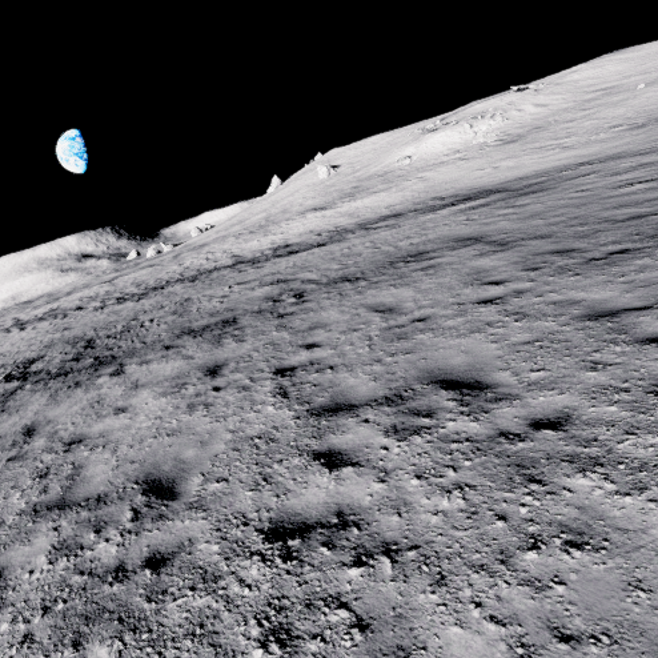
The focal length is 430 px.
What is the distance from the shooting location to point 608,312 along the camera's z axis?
6.22m

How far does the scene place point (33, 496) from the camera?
650 cm

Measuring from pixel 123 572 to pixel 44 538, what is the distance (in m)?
1.76

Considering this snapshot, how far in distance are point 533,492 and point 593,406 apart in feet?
4.44

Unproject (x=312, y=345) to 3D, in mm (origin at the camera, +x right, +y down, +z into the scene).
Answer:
(-353, 319, 8905)

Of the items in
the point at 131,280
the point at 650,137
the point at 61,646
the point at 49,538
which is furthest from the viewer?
the point at 131,280

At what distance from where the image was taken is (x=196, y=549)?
14.2 feet

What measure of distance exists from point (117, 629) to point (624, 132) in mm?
35991

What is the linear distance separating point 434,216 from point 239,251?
21.3m

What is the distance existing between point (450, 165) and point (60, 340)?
3499 centimetres

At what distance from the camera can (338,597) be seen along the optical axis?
336 centimetres

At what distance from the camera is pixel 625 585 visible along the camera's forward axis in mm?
2810

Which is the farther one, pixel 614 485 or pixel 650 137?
pixel 650 137

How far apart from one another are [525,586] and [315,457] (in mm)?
2621

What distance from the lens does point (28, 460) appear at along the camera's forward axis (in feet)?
25.9

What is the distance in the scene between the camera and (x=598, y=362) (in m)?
5.11

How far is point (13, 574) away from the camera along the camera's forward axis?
192 inches

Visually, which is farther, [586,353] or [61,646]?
[586,353]

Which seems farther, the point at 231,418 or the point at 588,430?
the point at 231,418

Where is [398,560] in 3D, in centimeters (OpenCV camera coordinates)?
(55, 180, 349)

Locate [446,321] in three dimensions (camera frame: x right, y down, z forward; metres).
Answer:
(2.15, -0.16, 7.83)

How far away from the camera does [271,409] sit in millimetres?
6715

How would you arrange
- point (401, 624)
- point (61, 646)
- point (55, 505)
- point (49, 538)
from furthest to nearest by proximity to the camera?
point (55, 505), point (49, 538), point (61, 646), point (401, 624)
